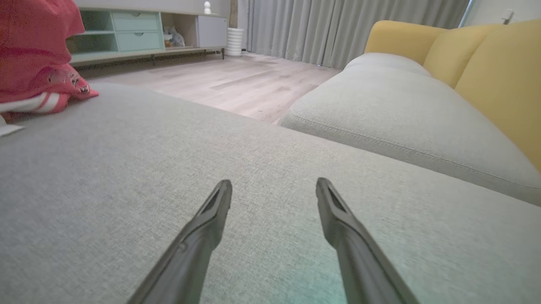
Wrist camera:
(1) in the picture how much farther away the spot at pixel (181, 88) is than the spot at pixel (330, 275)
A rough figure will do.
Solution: It's 1.5 m deeper.
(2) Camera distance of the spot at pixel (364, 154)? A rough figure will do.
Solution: The spot at pixel (364, 154) sits about 0.3 m away.
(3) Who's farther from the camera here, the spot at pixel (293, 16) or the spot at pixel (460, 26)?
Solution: That would be the spot at pixel (293, 16).
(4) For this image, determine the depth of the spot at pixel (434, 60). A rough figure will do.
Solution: About 1.7 m from the camera.
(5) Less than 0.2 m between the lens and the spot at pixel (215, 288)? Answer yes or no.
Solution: yes
